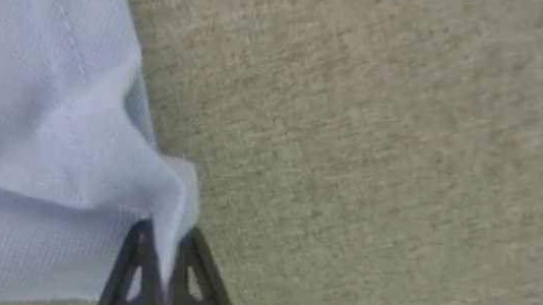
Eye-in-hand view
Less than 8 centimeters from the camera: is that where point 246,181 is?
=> no
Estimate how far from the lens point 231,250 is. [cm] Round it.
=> 11
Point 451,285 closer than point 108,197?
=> no
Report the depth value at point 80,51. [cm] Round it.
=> 9
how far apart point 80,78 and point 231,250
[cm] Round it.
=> 5
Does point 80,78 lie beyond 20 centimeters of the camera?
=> no
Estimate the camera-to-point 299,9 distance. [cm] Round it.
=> 11
